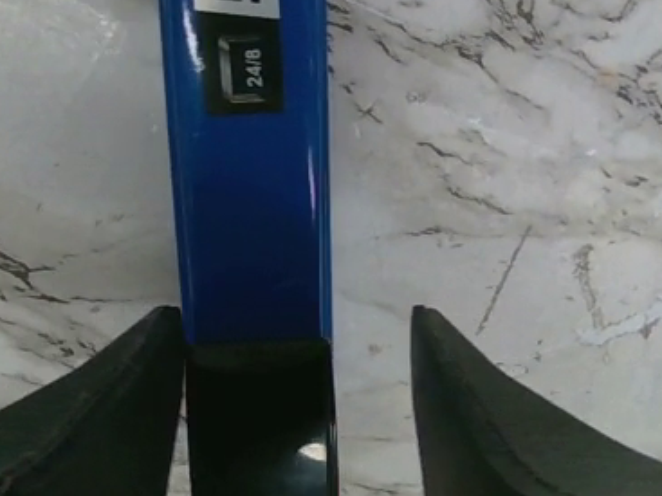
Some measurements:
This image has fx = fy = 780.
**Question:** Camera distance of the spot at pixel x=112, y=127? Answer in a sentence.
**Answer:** It's about 0.167 meters away.

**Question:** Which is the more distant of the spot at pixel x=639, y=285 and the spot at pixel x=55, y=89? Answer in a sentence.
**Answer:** My answer is the spot at pixel x=639, y=285.

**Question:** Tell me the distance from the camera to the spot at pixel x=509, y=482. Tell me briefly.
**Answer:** About 0.075 meters from the camera.

